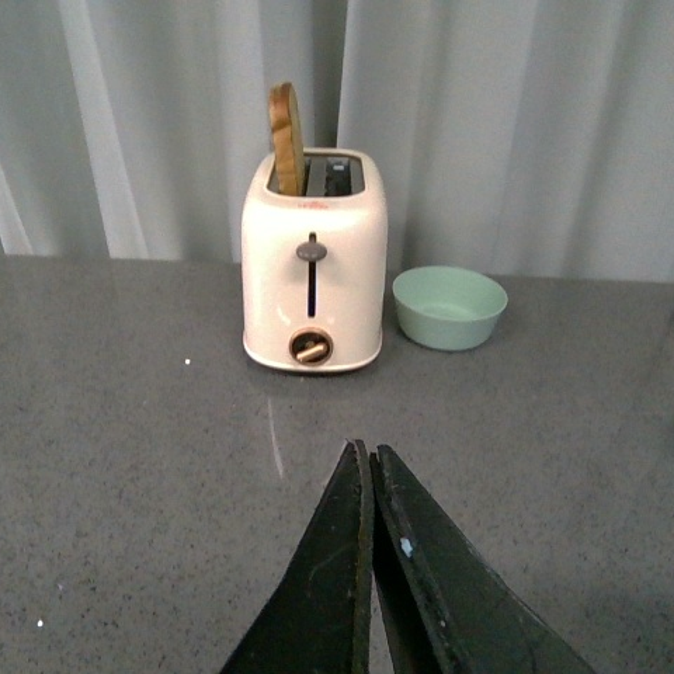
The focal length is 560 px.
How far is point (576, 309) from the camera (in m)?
0.666
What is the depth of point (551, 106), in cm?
63.1
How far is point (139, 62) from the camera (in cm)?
61.6
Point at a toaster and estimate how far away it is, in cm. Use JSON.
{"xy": [315, 267], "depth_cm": 45.8}
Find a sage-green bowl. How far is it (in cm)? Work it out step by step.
Position in the image: (450, 305)
Edges: (395, 308), (504, 308)
Span in the image = 504 - 395 = 109 px
Physical span ≈ 11.5 cm
Distance from the camera = focal length * physical span / span in the image = 560 * 11.5 / 109 = 59.1 cm
